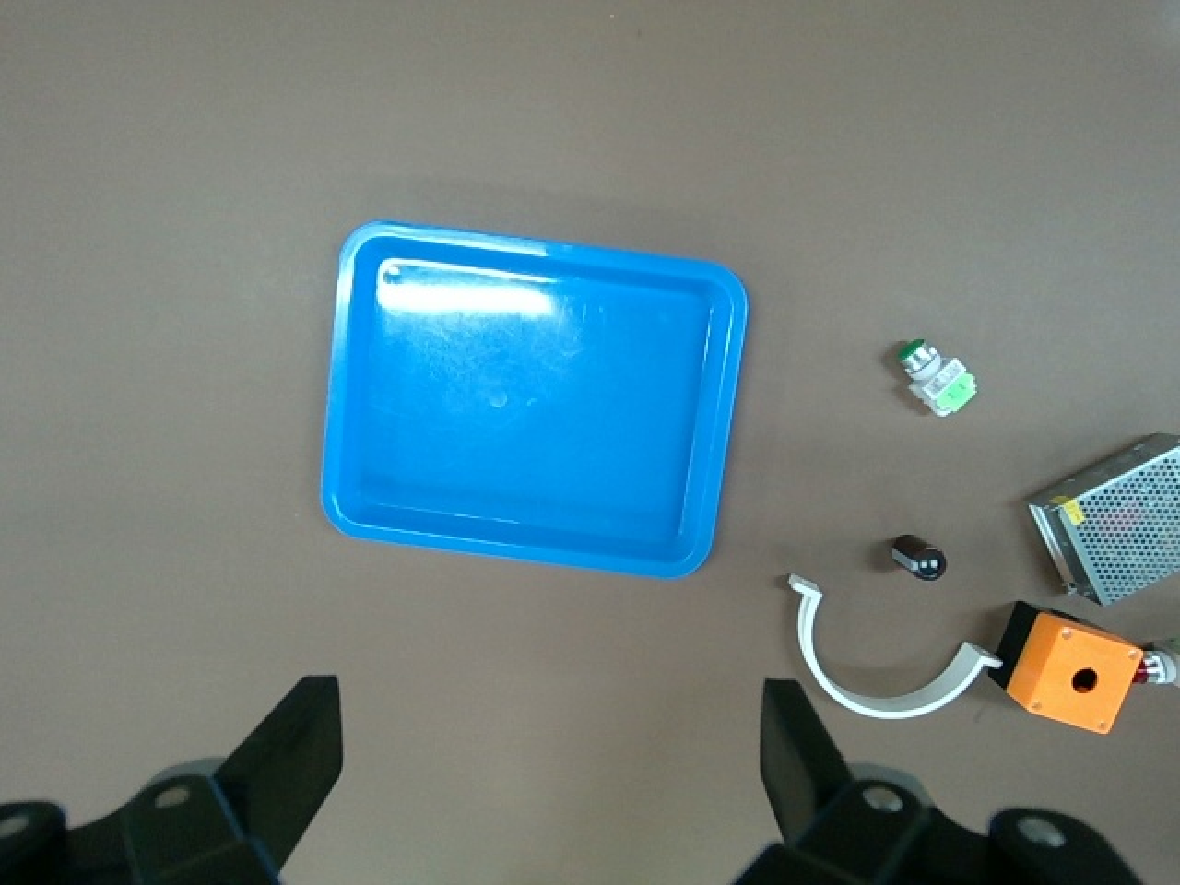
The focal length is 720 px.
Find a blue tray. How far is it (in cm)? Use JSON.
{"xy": [530, 391], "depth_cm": 61.3}
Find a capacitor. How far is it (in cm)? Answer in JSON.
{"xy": [915, 554], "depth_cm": 58.7}
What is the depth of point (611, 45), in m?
0.575
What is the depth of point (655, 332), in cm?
60.5
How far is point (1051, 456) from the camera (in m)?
0.616
